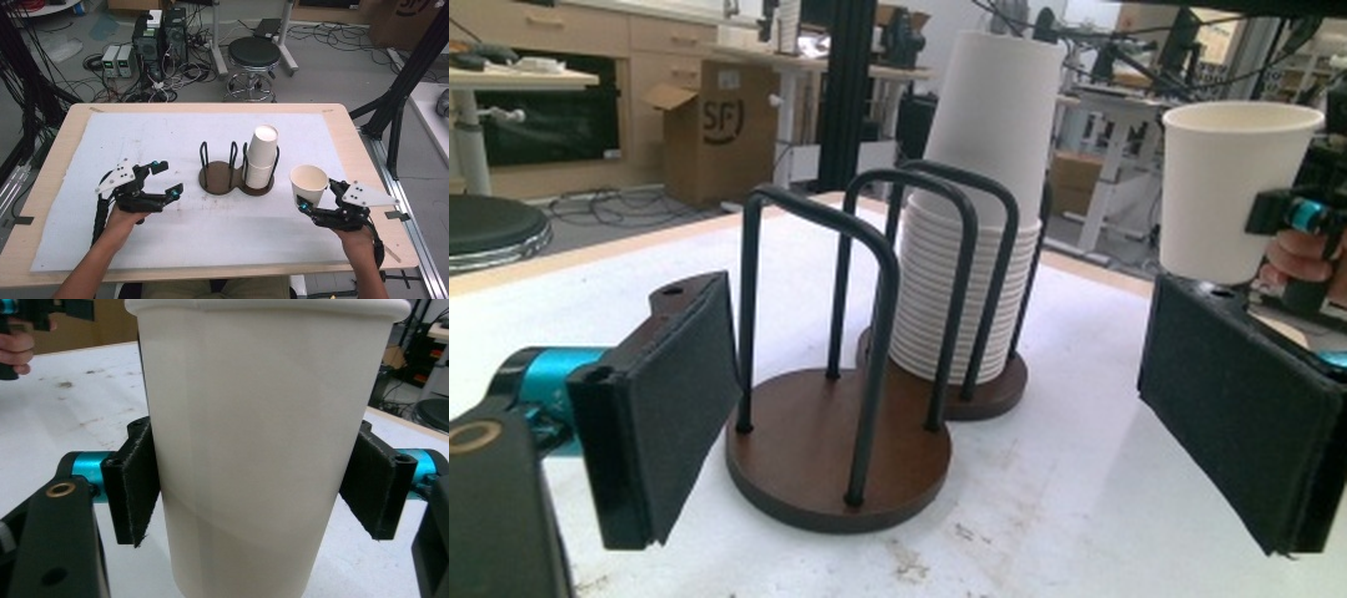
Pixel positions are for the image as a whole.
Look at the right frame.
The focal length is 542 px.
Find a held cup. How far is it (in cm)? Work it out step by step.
Location: (1228, 187)
Edge pixels: (1238, 284), (1244, 101)
Span in the image = sqrt((1244 - 1238)^2 + (284 - 101)^2) = 183 px
Physical span: about 10.6 cm
Distance = focal length * physical span / span in the image = 542 * 10.6 / 183 = 31.4 cm
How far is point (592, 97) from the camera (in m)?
2.294
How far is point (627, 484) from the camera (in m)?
0.067
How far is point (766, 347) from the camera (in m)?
0.342
